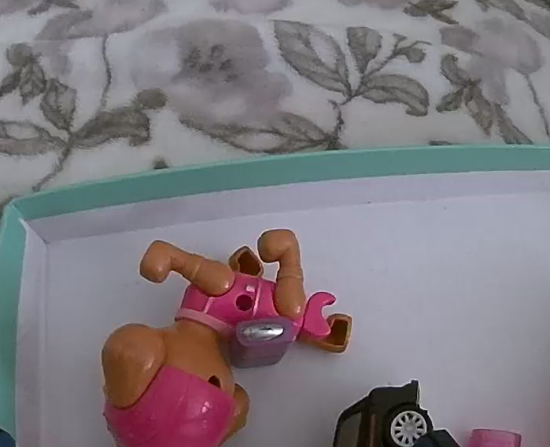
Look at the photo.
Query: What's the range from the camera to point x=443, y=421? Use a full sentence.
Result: In this image, the depth of point x=443, y=421 is roughly 14.9 cm.
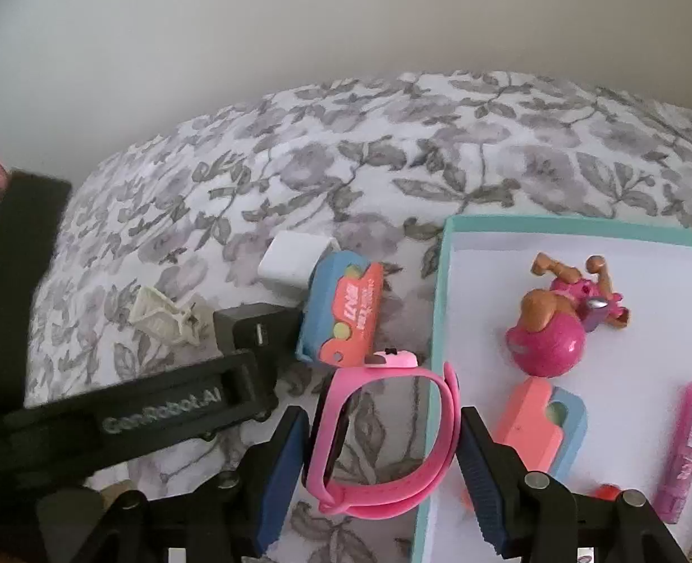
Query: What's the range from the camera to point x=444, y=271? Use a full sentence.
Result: In this image, the depth of point x=444, y=271 is roughly 18.3 cm.
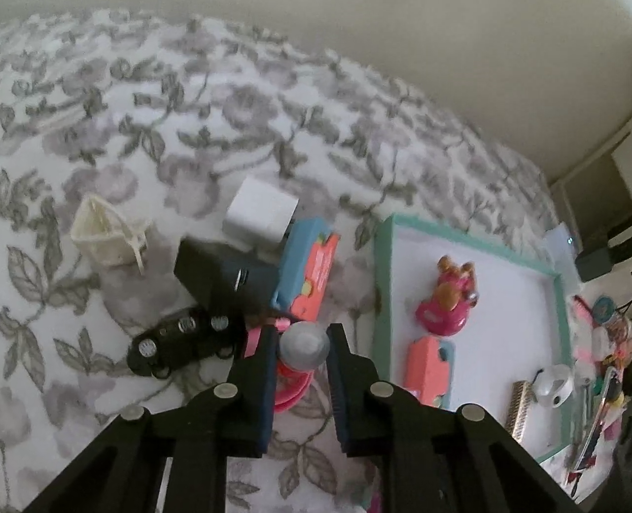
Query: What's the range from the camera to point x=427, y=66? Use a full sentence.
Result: In this image, the depth of point x=427, y=66 is roughly 40.8 cm.
